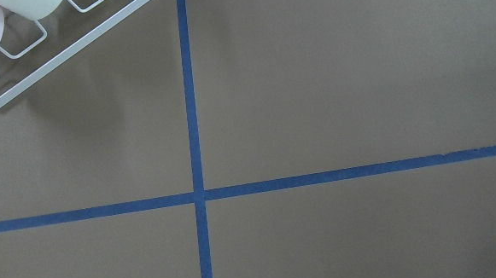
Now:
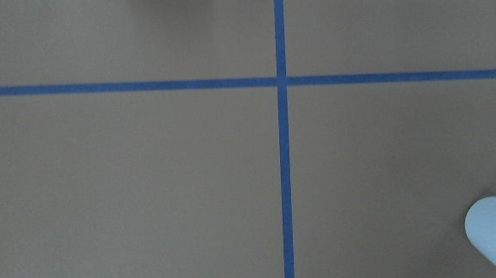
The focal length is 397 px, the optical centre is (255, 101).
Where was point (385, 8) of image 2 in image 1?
[302, 106]
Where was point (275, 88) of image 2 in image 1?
[192, 204]
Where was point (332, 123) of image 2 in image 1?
[259, 238]
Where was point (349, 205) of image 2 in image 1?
out of view
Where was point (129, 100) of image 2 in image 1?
[34, 234]
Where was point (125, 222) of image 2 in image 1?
out of view
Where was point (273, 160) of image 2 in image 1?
out of view
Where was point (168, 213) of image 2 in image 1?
out of view
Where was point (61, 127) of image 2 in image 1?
out of view
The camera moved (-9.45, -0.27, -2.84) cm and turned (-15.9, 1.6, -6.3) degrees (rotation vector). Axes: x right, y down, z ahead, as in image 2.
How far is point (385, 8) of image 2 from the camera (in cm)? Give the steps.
In image 1: (302, 106)
Lens distortion: small
With the camera's turn undone = (302, 106) rotated by (15.9, -1.6, 6.3) degrees = (298, -2)
Disparity in x = 298 − 385 = -87 px
Pixels from centre = 298 − 255 = 43 px
Depth = (focal length × move right − pixels from centre × move ahead) ÷ disparity = (397 × (-9.45) − 43 × (-2.84)) ÷ (-87) = (-3751.65 − (-122.12)) ÷ (-87) = -3629.53 ÷ (-87) = 41.7 cm
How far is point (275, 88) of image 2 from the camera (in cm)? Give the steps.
In image 1: (192, 204)
Lens distortion: small
With the camera's turn undone = (192, 204) rotated by (15.9, -1.6, 6.3) degrees = (178, 84)
Disparity in x = 178 − 275 = -97 px
Pixels from centre = 178 − 255 = -77 px
Depth = (focal length × move right − pixels from centre × move ahead) ÷ disparity = (397 × (-9.45) − (-77) × (-2.84)) ÷ (-97) = (-3751.65 − 218.68) ÷ (-97) = -3970.33 ÷ (-97) = 40.9 cm
